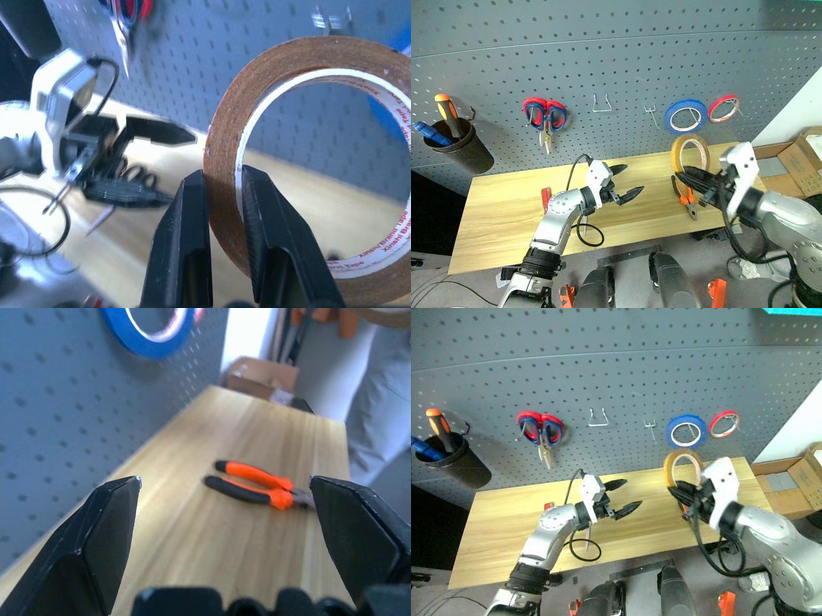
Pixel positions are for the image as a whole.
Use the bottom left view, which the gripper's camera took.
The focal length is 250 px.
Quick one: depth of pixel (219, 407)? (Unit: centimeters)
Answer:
Looks like 47.8cm.
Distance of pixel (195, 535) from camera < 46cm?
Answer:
Yes
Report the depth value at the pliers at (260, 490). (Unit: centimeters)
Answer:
It's roughly 30.6cm from the lens.
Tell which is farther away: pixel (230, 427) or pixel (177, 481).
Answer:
It's pixel (230, 427).
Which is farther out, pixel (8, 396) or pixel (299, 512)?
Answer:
Pixel (299, 512) is further.
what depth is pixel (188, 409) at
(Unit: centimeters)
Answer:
Pixel (188, 409) sits about 45.3cm away.
